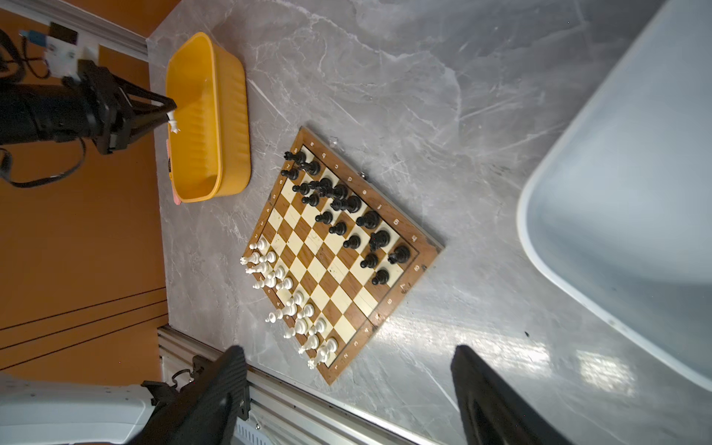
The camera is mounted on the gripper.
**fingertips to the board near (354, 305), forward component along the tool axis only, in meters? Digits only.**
0.170

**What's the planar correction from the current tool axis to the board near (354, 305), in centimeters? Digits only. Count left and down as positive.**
[-1.1, 14.6]

